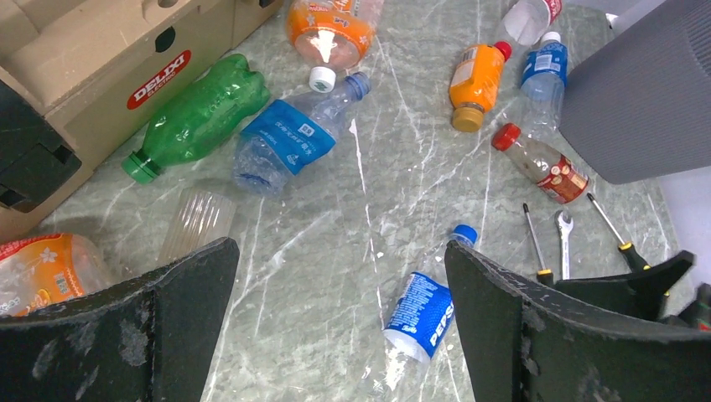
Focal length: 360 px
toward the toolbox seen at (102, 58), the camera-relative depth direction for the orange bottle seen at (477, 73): closer
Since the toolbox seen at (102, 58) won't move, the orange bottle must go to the left in the image to meet it.
